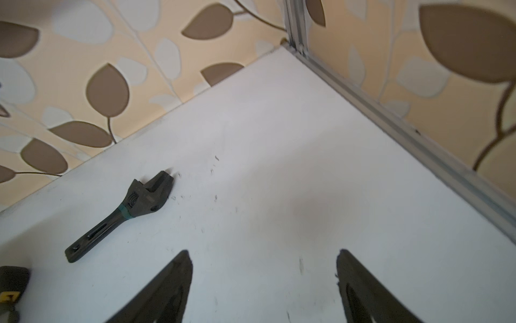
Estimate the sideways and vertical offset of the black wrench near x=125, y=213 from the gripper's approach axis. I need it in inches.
left by 8.5; down by 4.6
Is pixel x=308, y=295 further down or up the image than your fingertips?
down
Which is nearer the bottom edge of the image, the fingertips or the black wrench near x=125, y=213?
the fingertips
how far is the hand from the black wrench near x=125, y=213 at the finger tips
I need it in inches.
11.6
